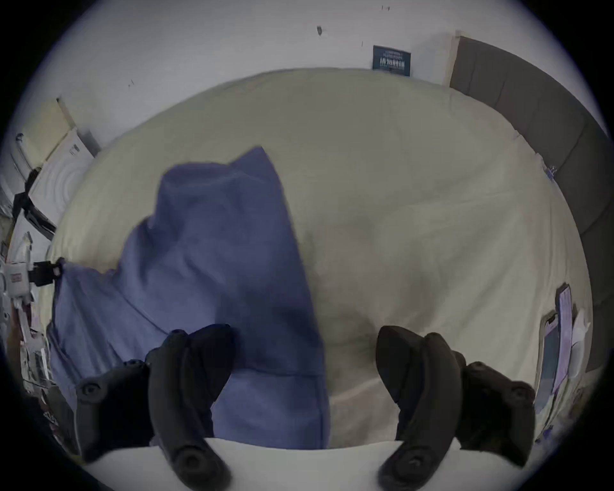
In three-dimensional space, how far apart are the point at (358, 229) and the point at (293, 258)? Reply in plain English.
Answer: The distance from the point at (358, 229) to the point at (293, 258) is 2.4 in.
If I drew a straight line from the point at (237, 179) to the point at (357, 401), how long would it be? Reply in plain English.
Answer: Measured in 3D, the distance from the point at (237, 179) to the point at (357, 401) is 8.1 in.
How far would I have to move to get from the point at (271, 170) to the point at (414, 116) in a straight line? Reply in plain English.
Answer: As the crow flies, the point at (271, 170) to the point at (414, 116) is 9.8 in.
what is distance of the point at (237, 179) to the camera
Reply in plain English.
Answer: The point at (237, 179) has a depth from the camera of 6.3 in.
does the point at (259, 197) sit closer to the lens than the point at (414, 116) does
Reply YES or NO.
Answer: YES
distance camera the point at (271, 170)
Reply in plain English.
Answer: In camera coordinates, the point at (271, 170) has a depth of 6.4 in.
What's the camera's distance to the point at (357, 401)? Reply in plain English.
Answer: The z-distance from the camera to the point at (357, 401) is 3.3 in.
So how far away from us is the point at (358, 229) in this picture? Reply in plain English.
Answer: Measured from the camera, the point at (358, 229) is 5.0 in away.
